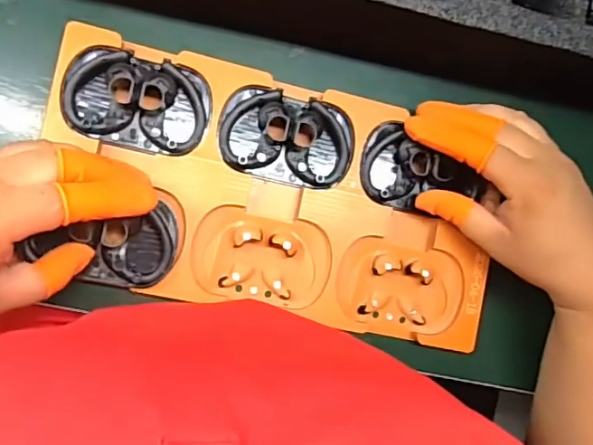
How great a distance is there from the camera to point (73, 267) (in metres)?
0.29

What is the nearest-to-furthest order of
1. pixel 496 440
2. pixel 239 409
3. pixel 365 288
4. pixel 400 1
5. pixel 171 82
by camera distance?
pixel 239 409 < pixel 496 440 < pixel 400 1 < pixel 171 82 < pixel 365 288

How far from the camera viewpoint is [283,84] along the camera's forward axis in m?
0.35

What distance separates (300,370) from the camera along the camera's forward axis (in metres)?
0.25

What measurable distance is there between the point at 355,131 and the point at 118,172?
15.7cm

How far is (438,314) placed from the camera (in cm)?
37.4

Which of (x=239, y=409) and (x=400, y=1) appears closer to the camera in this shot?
(x=239, y=409)

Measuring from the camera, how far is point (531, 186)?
1.007ft

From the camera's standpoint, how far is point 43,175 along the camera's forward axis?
25.9 centimetres

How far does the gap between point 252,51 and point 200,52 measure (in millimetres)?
41

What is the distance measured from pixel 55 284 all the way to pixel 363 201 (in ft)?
0.64

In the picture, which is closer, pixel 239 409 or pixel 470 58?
pixel 239 409

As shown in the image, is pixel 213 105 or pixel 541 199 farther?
pixel 213 105

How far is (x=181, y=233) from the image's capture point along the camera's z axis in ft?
1.09

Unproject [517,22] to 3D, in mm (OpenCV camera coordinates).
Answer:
(129, -117, 307)

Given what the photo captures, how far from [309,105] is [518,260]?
0.17m

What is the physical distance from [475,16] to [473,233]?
13.1 centimetres

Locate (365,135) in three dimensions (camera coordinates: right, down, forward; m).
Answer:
(0.047, -0.059, 0.356)

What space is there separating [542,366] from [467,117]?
180mm

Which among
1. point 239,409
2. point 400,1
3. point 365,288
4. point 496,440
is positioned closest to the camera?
point 239,409

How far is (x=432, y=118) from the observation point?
1.150ft

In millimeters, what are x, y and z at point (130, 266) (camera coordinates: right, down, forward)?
(-101, 27, 322)

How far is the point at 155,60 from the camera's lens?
33.1cm
